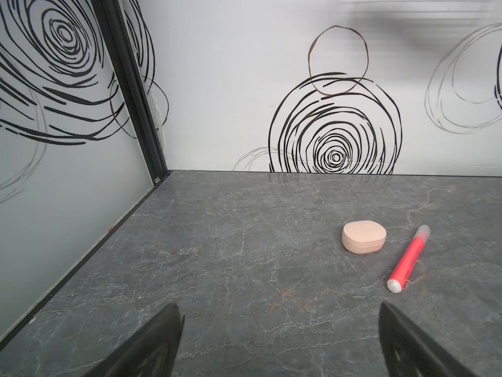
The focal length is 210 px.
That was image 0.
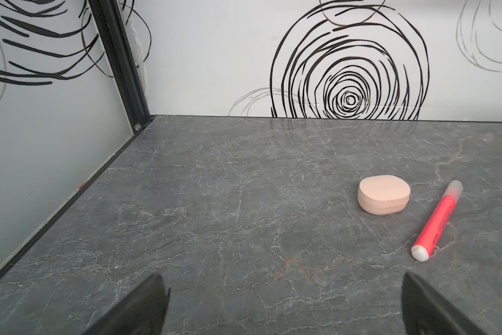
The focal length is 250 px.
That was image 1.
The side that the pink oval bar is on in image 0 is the right.
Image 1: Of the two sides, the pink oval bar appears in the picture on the right.
